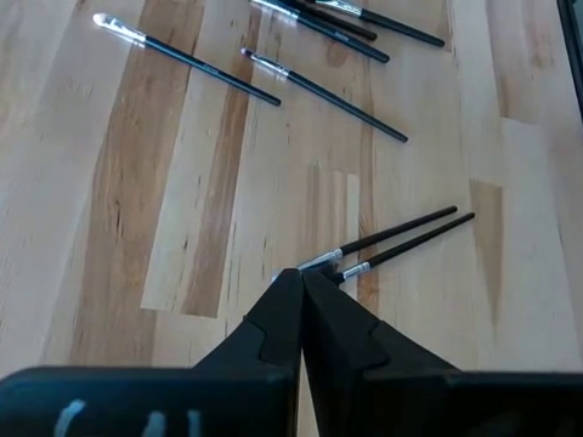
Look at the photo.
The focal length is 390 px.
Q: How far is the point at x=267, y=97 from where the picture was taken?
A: 28.7 cm
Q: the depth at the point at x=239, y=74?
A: 29.1 cm
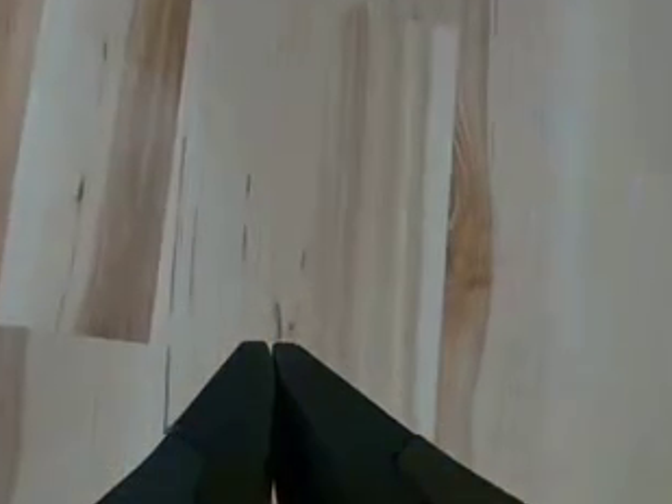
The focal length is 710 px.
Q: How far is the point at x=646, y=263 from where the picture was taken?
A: 25.0 cm
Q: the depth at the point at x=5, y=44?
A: 19.3 cm
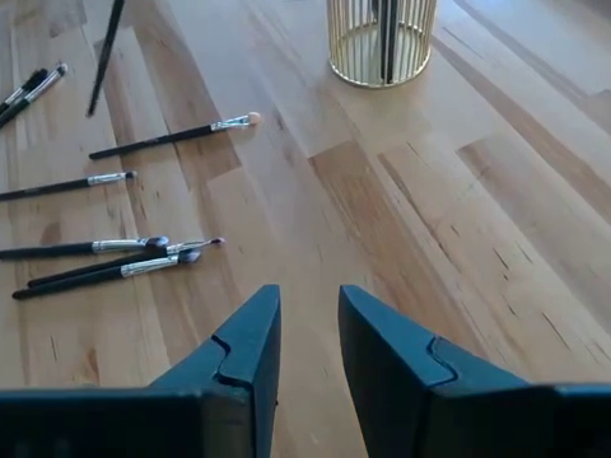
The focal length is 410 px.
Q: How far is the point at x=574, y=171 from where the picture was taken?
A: 26.8 cm
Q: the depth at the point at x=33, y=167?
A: 33.2 cm
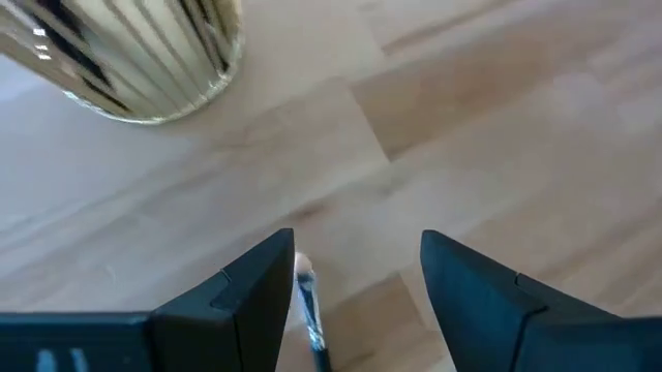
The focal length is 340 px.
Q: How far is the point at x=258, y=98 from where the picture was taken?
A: 14.1 cm
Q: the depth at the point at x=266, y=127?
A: 14.0 cm
